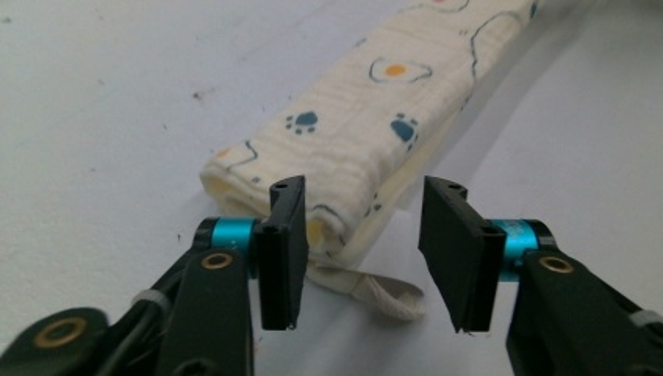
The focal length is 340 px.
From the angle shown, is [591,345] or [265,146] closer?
[591,345]

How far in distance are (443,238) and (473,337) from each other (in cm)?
6.2

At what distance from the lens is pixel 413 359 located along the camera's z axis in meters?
0.120

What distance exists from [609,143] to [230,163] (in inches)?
8.01

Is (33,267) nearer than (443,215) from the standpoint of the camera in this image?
No

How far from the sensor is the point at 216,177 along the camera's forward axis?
0.132 meters

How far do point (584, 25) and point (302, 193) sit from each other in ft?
0.963

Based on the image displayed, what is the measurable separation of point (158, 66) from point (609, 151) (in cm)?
26.5

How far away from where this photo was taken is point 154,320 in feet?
0.198

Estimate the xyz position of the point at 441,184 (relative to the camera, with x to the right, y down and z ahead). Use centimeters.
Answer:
(3.1, -0.1, 9.7)

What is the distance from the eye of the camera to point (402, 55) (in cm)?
18.1

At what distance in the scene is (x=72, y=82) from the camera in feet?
0.639

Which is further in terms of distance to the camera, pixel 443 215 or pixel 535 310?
pixel 443 215

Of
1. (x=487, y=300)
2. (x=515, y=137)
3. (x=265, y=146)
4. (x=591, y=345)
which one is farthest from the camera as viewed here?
(x=515, y=137)

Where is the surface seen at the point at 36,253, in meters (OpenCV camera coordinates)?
(-0.119, 0.026, 0.135)

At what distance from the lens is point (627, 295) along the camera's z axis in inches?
5.38

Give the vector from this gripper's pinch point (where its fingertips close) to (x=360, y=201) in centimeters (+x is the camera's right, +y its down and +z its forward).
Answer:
(-0.1, -0.3, -0.6)

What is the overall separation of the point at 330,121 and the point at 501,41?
0.126 meters

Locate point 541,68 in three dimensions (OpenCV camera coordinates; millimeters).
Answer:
(141, -80, 226)

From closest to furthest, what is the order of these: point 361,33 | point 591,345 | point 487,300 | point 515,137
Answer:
1. point 591,345
2. point 487,300
3. point 515,137
4. point 361,33

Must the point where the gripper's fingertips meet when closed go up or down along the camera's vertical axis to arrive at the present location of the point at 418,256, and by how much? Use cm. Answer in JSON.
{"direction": "down", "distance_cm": 1.9}

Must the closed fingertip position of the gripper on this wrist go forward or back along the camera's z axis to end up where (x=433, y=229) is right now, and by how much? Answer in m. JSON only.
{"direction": "back", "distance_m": 0.020}

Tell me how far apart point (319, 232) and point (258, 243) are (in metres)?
0.032

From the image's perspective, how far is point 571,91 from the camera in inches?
8.40

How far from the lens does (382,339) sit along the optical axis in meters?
0.124

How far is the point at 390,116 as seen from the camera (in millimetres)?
150

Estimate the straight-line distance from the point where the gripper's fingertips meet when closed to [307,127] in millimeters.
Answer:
47
